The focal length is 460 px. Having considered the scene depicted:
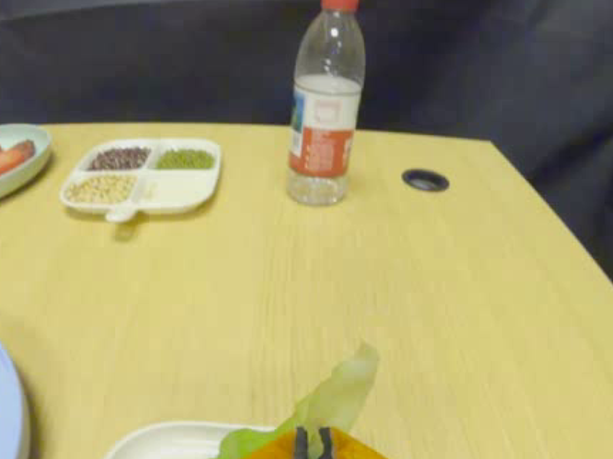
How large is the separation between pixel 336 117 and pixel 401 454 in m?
0.324

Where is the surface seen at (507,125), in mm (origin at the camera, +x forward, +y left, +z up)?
(770, -368, 222)

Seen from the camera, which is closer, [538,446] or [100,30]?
[538,446]

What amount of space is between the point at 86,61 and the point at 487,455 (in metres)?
0.804

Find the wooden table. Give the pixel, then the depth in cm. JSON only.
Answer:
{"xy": [262, 283], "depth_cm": 36.1}

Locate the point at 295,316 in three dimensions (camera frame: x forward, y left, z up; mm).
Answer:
(329, 9, -72)

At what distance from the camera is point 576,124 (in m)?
0.728

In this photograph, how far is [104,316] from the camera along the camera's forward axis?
12.14 inches

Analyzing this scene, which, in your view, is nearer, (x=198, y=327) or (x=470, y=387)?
(x=470, y=387)

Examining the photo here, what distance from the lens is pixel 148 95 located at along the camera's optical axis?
71.0 centimetres

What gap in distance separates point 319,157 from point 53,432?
1.150 ft

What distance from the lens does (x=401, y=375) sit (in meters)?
0.280

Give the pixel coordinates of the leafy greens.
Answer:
[327,404]

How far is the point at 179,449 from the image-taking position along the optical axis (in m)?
0.215

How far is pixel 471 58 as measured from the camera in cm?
70.6

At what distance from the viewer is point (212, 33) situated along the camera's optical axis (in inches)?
25.97

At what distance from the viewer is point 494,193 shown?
52.2cm

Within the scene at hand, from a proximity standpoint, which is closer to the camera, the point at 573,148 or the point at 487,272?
the point at 487,272

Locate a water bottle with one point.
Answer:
(324, 97)

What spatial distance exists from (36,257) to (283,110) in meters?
0.508
